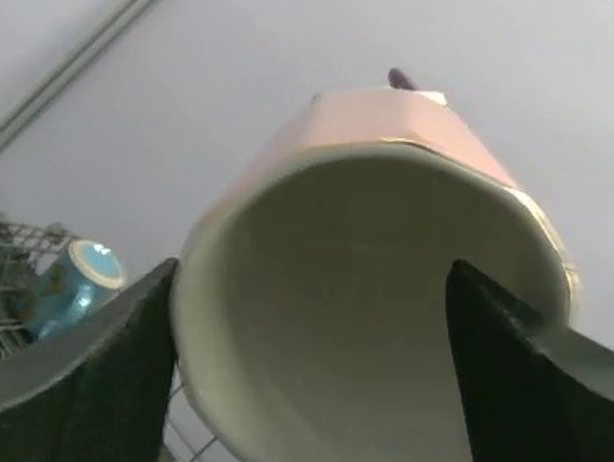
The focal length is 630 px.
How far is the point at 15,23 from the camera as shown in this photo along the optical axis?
0.913 meters

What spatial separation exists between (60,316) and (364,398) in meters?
0.698

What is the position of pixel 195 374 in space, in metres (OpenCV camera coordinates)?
(-0.023, 0.030, 0.135)

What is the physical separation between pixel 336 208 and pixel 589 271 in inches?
29.65

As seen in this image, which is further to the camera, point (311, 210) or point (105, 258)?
point (105, 258)

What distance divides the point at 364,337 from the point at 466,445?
4.2 centimetres

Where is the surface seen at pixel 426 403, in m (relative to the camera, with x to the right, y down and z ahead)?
(0.029, 0.042, 0.156)

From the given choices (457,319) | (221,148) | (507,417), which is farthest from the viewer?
(221,148)

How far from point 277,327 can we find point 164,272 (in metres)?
0.039

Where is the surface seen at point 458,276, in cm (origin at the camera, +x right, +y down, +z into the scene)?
(3.3, 1.0, 13.7)

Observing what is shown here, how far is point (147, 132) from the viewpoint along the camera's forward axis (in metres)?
1.018

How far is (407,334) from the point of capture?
0.174m

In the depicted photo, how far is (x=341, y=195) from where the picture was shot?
0.188m

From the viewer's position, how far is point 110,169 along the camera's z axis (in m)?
1.023

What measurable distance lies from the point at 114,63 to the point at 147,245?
1.023 feet

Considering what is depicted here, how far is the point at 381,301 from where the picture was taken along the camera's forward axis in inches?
7.14

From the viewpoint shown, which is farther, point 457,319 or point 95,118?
point 95,118

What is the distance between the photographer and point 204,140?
3.264ft

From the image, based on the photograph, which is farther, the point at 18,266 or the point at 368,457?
the point at 18,266

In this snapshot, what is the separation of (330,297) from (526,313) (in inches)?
3.09

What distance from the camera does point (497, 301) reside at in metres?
0.114

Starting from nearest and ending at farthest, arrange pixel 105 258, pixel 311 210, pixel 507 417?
pixel 507 417, pixel 311 210, pixel 105 258

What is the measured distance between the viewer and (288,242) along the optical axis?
179 mm
